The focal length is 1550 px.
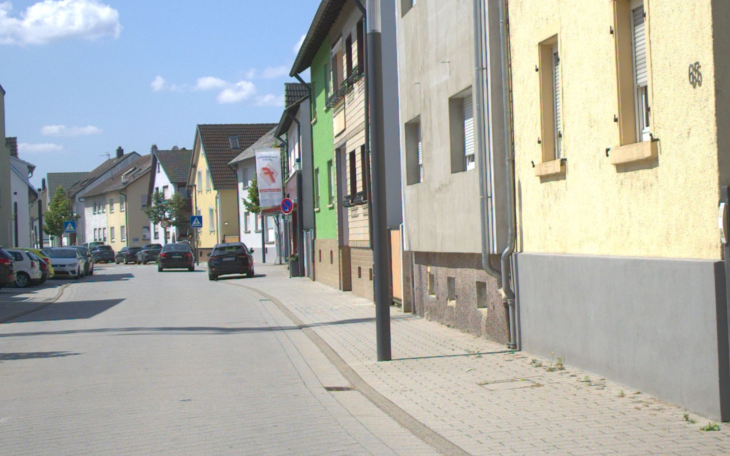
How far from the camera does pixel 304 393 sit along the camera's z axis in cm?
1565

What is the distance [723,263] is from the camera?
1154 cm

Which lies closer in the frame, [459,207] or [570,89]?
[570,89]

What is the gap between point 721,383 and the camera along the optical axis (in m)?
11.4

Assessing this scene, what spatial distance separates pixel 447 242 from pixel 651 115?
10.4 metres

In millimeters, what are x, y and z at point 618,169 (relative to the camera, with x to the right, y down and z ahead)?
(2369, -545, 14419)

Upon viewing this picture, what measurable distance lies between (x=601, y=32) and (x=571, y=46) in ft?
6.17

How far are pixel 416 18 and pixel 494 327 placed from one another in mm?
7885

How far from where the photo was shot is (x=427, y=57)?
25.6 m

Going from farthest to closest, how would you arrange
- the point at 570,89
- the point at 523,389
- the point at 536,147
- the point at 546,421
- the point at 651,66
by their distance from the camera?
1. the point at 536,147
2. the point at 570,89
3. the point at 523,389
4. the point at 651,66
5. the point at 546,421

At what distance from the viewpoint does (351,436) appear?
39.3ft

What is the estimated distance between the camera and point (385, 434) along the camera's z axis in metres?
12.1

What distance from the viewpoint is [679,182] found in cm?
1252

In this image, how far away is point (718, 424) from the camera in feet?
37.7

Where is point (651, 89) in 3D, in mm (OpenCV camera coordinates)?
(2561, -1234, 13794)

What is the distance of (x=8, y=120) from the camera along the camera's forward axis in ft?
249

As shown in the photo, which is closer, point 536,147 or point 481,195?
point 536,147

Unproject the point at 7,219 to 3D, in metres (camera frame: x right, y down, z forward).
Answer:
(-17.10, -0.42, 74.01)

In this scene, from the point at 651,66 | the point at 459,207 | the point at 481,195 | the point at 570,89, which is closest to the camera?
the point at 651,66

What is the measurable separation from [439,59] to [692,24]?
12.2 m

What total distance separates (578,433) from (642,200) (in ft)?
9.94

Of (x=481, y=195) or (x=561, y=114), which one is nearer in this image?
(x=561, y=114)

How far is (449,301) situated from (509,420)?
12751 mm
